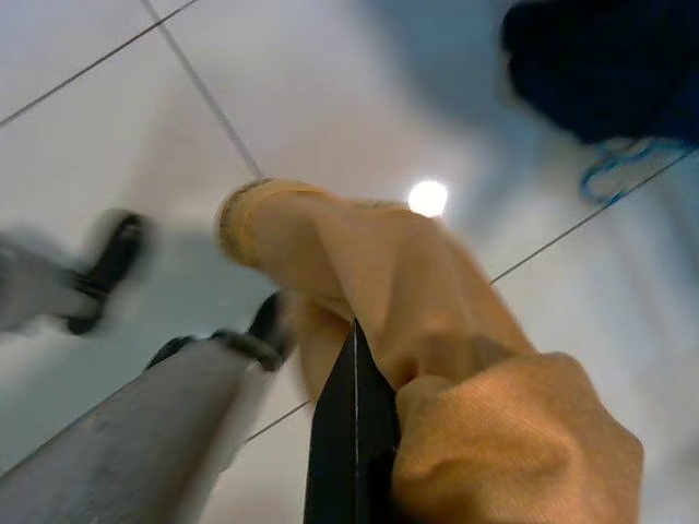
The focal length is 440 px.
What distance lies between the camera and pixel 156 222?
58.4cm

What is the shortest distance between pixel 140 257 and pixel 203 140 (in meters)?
0.175

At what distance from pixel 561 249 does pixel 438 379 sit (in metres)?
0.677

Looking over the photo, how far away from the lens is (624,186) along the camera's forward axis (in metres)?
0.668

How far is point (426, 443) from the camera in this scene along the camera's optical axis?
60 millimetres

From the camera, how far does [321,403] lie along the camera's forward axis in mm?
77

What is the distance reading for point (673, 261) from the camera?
73.3 centimetres

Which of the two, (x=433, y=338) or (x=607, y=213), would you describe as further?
(x=607, y=213)

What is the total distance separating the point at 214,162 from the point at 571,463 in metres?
0.583

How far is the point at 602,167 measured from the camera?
648 millimetres

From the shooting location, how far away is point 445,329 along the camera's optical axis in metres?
0.084

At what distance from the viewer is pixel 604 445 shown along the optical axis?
0.065 meters

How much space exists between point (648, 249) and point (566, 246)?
0.525ft

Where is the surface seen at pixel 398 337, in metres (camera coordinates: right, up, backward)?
(0.009, -0.016, -0.084)

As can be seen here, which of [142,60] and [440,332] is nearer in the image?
[440,332]

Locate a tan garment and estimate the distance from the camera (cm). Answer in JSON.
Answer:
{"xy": [437, 329], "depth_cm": 8.4}

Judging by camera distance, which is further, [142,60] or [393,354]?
[142,60]

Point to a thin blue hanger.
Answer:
(617, 174)

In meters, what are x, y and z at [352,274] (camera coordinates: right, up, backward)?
(0.001, -0.004, -0.104)
